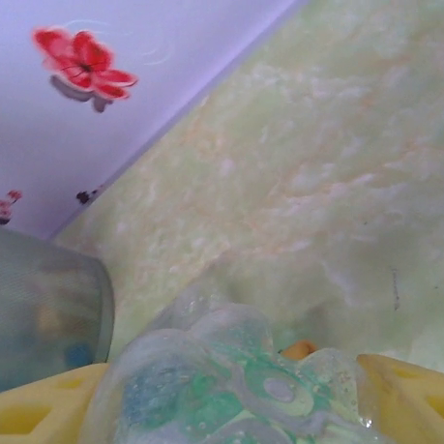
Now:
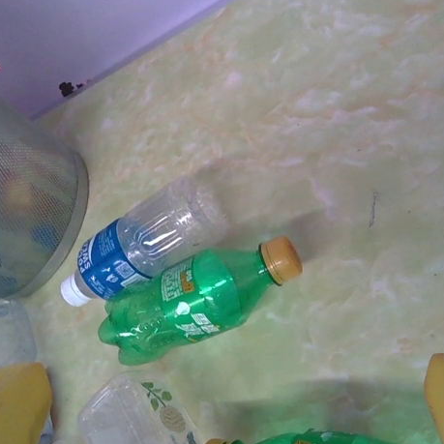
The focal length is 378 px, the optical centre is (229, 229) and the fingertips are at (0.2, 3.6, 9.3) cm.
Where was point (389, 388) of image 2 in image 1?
out of view
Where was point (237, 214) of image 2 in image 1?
[254, 310]
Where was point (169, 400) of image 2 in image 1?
out of view
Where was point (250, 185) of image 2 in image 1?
[262, 276]
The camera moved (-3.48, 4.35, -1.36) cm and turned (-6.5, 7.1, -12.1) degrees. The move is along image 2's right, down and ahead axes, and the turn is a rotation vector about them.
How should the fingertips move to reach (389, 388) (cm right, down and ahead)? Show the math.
Same point in image 1: out of view, so can't triangulate
Depth ≈ 23.0 cm
Right of the camera ≈ 9.9 cm
Down from the camera ≈ 9.8 cm
Offset = (right, down, depth) - fingertips = (9.9, 9.8, 23.0) - (0.2, 3.6, 9.3) = (9.7, 6.2, 13.7) cm
Would closing now pinch that exact spot? no
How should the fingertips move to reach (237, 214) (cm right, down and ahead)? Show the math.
Same point in image 1: (254, 310)
Lens distortion: small
With the camera's turn undone = (254, 310) rotated by (6.5, -7.1, 12.1) degrees = (195, 265)
Disparity in y = 265 - 214 = 51 px
Pixels from centre = 265 - 229 = 36 px
Depth = (focal length × move down - pixels from centre × move ahead) / disparity = (378 × 4.35 - 36 × (-1.36)) / 51 = (1644.3 - (-48.96)) / 51 = 1693.26 / 51 = 33.2 cm
Right of the camera = (x - centre x) × depth / focal length = (237 - 229) × 33.2 / 378 = 0.7 cm
Down from the camera = (y - centre y) × depth / focal length = (214 - 229) × 33.2 / 378 = -1.3 cm
Offset = (right, down, depth) - fingertips = (0.7, -1.3, 33.2) - (0.2, 3.6, 9.3) = (0.5, -4.9, 23.9) cm
Would closing now pinch that exact spot? no
